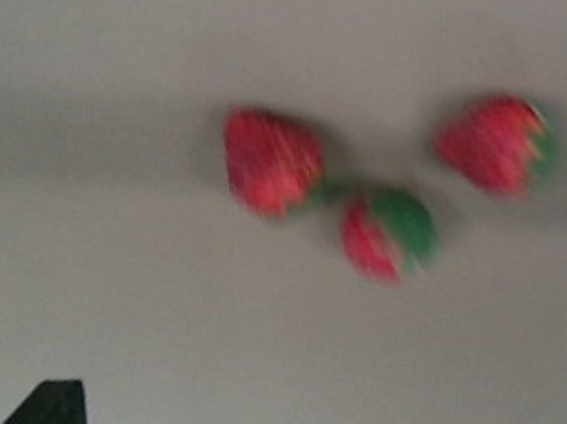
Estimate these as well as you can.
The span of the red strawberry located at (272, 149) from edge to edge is 3 cm.
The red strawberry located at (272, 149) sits 27 cm from the camera.
